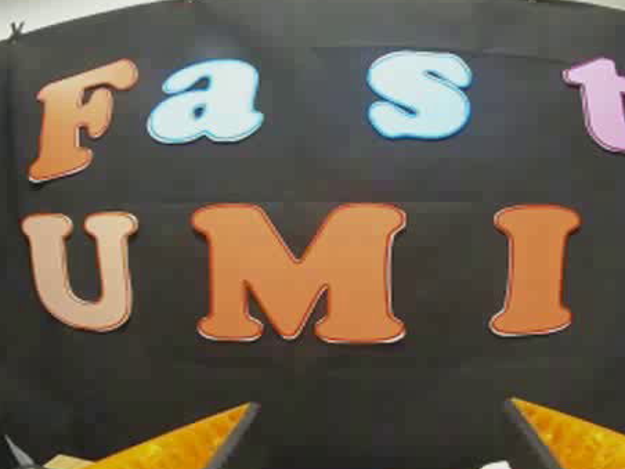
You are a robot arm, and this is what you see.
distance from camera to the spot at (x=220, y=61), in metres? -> 0.832 metres
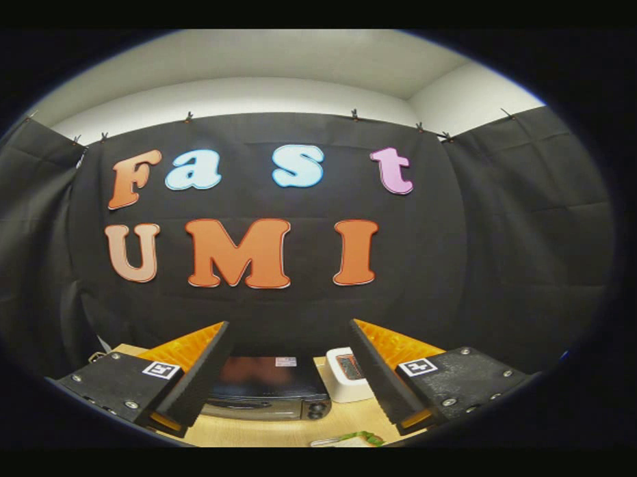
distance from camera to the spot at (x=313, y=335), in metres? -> 0.782 metres
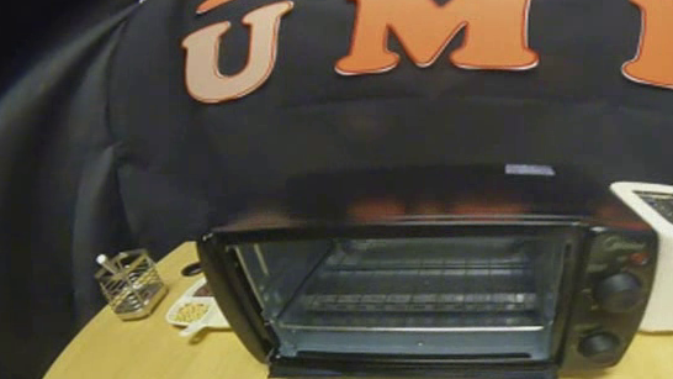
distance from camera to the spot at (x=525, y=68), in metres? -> 0.665 metres
